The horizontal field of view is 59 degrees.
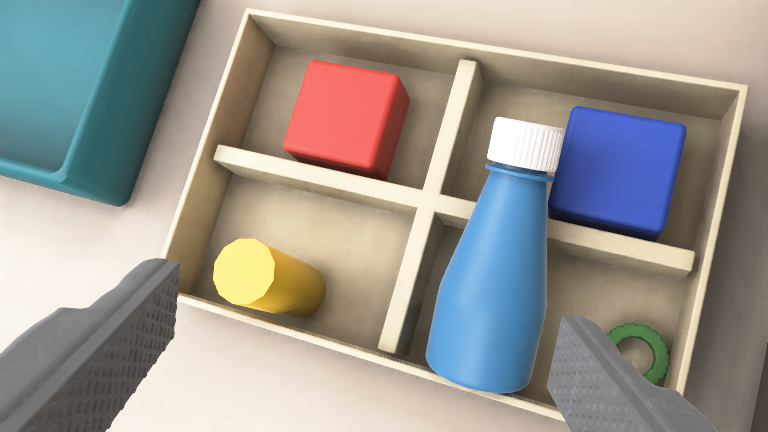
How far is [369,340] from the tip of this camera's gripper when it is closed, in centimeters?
10.2

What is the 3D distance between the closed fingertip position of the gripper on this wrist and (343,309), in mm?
107

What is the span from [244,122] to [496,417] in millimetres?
184

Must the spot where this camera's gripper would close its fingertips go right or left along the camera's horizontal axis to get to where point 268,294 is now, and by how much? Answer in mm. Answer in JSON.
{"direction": "left", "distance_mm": 39}

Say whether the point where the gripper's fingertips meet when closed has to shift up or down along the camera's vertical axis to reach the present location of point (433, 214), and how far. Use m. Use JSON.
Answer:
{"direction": "up", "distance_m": 0.034}

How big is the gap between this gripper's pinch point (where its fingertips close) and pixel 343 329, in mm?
106

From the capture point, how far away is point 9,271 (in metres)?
0.36

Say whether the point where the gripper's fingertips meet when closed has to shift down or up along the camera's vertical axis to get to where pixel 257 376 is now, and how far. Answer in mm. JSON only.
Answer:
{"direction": "down", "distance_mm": 41}

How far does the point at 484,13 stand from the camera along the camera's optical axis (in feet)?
1.08

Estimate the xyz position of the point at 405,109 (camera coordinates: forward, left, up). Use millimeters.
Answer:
(319, -10, 50)

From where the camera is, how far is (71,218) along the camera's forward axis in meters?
0.36

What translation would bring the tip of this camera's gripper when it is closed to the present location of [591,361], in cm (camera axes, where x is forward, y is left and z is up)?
(-2.8, -5.9, -0.5)

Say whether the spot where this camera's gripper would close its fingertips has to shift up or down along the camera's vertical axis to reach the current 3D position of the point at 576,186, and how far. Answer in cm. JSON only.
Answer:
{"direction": "up", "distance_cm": 4.5}

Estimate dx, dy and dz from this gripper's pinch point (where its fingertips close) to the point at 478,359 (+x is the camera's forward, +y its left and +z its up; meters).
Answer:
(0.042, -0.039, -0.019)

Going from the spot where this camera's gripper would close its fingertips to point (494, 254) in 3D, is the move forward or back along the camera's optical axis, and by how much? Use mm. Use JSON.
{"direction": "forward", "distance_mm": 41}

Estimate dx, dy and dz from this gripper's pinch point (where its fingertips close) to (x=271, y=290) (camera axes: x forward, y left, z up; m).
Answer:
(0.055, 0.038, 0.005)

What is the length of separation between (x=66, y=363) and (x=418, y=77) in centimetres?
23.2

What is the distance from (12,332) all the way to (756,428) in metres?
0.35

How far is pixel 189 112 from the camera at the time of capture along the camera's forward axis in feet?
1.18

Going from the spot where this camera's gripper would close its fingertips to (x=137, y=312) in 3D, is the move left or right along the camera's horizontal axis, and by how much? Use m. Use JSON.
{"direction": "left", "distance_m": 0.054}
